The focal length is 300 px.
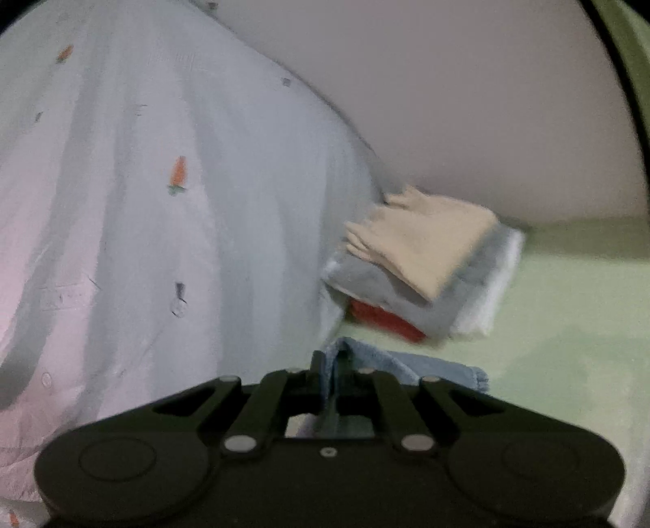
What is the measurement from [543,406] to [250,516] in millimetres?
358

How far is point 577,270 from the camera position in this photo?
0.360m

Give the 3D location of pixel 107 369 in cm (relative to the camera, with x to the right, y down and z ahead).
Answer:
(-34.6, 13.4, 35.8)

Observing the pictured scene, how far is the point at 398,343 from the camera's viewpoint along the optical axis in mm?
528

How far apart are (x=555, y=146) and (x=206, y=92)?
62.3 cm

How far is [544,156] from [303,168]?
44.6cm

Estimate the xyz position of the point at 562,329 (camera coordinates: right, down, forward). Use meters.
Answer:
(0.309, 0.063, 0.316)

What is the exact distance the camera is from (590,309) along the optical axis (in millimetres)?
300

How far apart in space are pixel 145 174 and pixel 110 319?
0.245m

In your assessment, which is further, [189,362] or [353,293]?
[353,293]

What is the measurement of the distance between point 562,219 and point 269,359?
60.9 cm

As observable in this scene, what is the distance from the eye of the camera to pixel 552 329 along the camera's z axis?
1.078 ft

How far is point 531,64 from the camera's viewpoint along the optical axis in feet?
0.897

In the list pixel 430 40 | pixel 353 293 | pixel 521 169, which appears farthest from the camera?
pixel 353 293

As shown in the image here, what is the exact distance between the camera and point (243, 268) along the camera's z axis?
49.4 centimetres

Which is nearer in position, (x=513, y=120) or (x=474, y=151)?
(x=513, y=120)

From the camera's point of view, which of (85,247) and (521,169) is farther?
(521,169)

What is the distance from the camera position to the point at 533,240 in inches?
19.01

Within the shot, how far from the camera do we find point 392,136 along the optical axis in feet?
1.818

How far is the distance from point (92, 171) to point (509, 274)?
0.714 metres

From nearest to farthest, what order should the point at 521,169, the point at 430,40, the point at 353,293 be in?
the point at 430,40 < the point at 521,169 < the point at 353,293

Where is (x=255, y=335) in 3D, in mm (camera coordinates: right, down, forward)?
(-132, 91, 508)

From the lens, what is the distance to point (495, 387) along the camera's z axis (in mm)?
331
